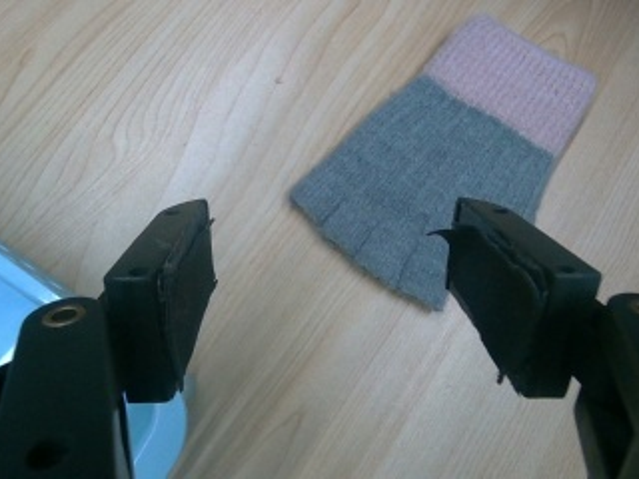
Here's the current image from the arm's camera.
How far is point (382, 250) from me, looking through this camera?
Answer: around 212 mm
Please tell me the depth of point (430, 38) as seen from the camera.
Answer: around 256 mm
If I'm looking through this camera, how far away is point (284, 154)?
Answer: around 229 mm
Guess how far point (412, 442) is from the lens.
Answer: around 199 mm
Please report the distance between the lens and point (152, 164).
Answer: around 221 mm
